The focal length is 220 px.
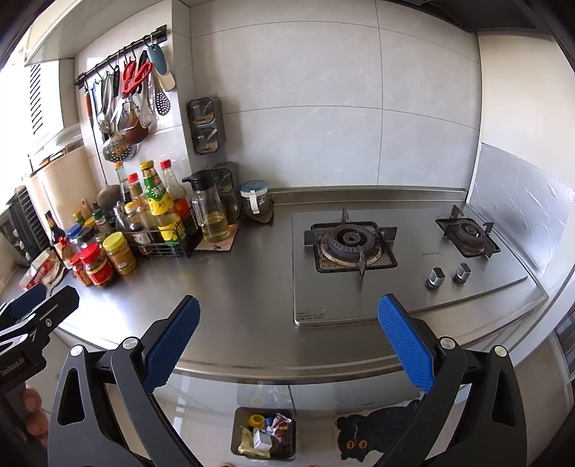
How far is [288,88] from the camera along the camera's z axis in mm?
558

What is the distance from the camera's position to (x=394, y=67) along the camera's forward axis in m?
0.489

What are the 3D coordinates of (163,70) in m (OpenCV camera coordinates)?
(-0.315, -0.424, 0.379)

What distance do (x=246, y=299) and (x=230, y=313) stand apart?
0.044m

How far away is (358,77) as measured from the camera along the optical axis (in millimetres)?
527

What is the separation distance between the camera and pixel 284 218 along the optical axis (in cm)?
69.0

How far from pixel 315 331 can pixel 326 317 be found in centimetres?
3.2

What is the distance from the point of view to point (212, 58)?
0.487m

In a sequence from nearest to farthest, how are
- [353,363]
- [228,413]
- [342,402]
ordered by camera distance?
[353,363], [342,402], [228,413]

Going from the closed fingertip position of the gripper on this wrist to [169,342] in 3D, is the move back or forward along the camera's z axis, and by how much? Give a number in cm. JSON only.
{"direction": "back", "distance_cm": 5.4}

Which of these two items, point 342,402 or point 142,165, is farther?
point 342,402

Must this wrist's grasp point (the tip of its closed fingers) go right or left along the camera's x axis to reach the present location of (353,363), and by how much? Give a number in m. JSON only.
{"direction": "right", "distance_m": 0.107}

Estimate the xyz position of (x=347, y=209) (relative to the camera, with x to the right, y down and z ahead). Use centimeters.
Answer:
(20.0, -8.8, 71.0)

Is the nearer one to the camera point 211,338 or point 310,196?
point 211,338

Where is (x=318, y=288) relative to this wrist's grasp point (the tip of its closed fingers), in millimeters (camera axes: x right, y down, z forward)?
(63, 69, 303)

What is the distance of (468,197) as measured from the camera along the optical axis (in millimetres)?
706

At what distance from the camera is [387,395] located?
57.3 centimetres

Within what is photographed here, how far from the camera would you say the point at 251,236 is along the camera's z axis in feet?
2.037

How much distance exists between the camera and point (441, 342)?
2.49 inches

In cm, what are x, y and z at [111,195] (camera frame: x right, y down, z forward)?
(-56.6, -13.1, 53.9)

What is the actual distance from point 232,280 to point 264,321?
138mm

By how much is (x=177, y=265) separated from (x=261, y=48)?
2.209 feet

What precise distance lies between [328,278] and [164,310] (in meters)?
0.365

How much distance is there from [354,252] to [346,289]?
9.7 cm

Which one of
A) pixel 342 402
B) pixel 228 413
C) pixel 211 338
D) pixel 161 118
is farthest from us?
pixel 228 413

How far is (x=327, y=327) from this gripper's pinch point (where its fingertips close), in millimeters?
280

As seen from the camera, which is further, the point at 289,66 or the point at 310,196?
the point at 310,196
